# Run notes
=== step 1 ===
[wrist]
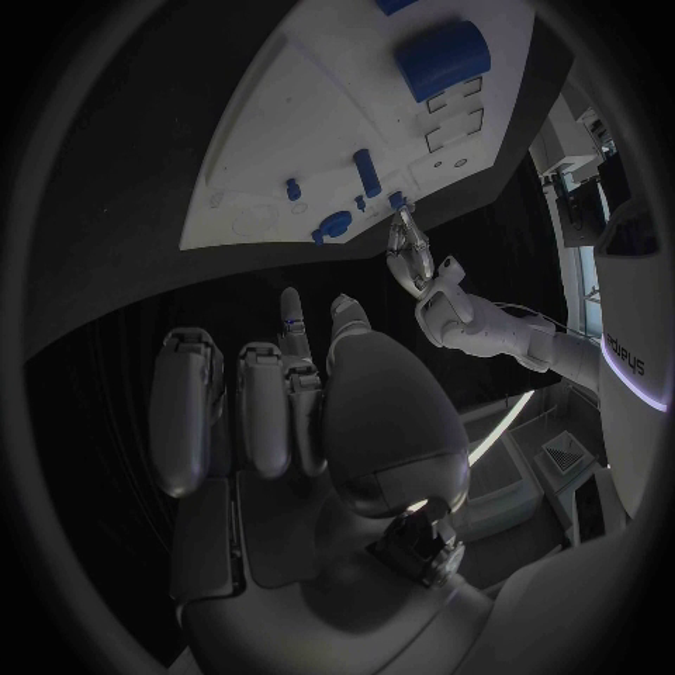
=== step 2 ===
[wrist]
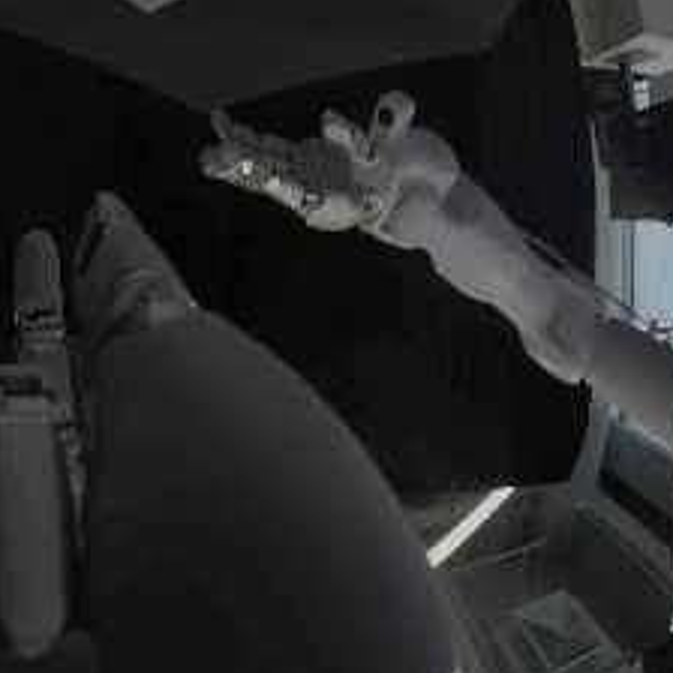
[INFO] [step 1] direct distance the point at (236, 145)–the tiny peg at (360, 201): 21.3 centimeters.
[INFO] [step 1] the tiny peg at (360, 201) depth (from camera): 26.5 centimeters.
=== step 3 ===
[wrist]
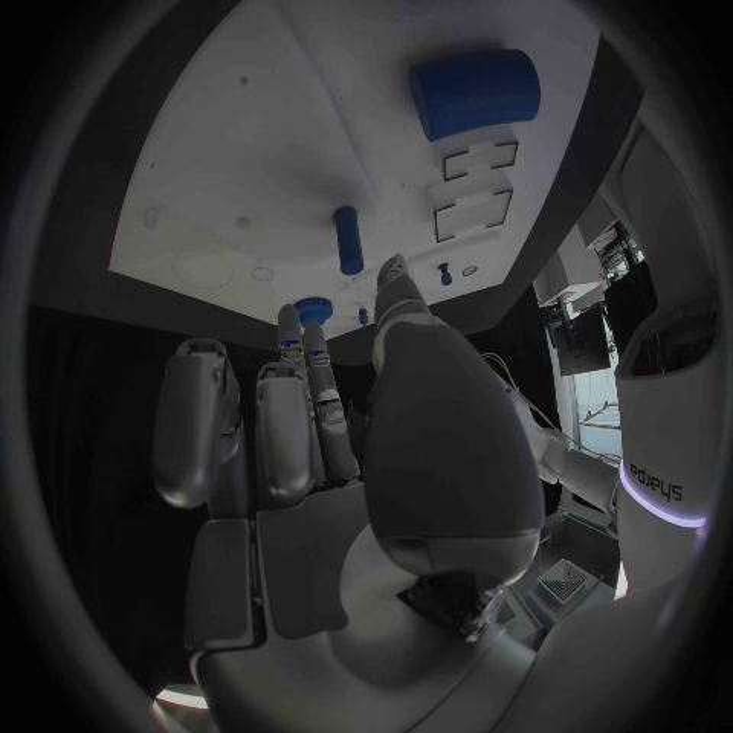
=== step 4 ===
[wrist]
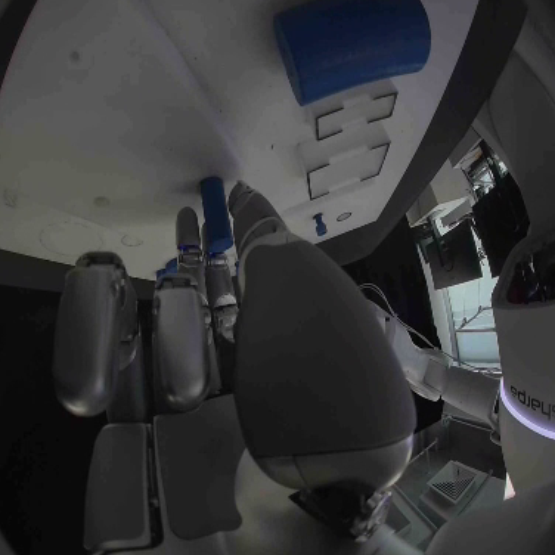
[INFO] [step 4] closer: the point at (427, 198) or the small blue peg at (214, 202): The small blue peg at (214, 202).
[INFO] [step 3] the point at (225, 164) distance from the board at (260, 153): 2.0 centimeters.
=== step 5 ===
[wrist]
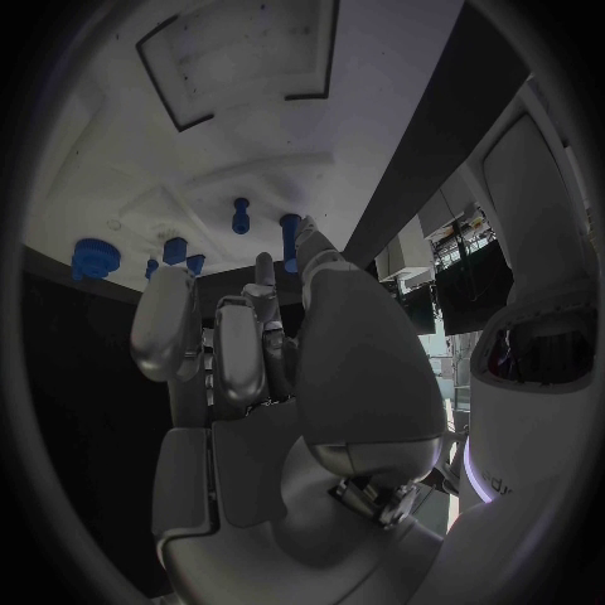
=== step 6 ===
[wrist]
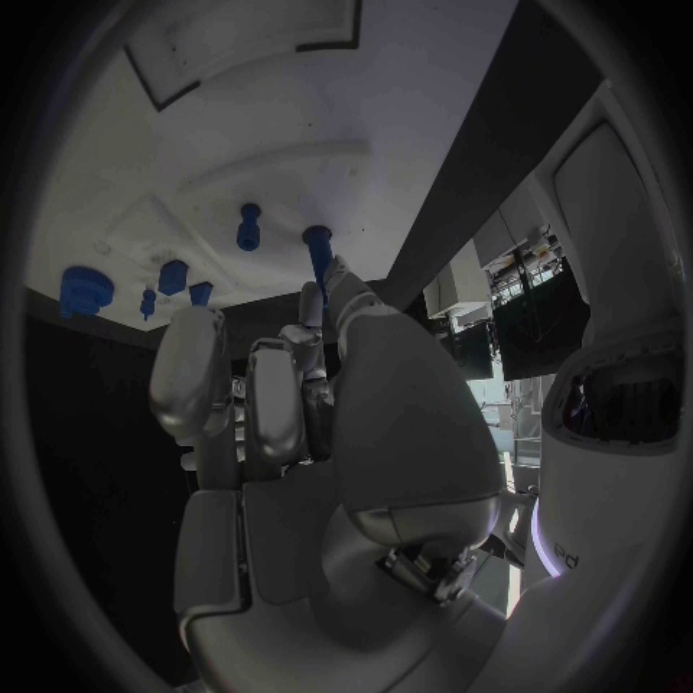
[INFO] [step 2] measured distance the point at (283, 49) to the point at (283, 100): 29.8 centimeters.
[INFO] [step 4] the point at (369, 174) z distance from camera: 15.6 centimeters.
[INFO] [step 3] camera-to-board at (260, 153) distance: 7.8 centimeters.
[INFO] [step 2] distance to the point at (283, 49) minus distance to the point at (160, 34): 16.1 centimeters.
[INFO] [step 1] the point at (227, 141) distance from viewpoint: 8.7 centimeters.
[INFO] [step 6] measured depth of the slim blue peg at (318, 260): 12.9 centimeters.
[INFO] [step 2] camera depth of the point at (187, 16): 41.2 centimeters.
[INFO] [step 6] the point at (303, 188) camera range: 9.6 centimeters.
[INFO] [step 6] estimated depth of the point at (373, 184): 10.7 centimeters.
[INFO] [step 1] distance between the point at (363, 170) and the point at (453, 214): 63.1 centimeters.
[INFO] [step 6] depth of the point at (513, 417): 215.1 centimeters.
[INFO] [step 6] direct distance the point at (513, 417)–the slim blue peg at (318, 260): 340.0 centimeters.
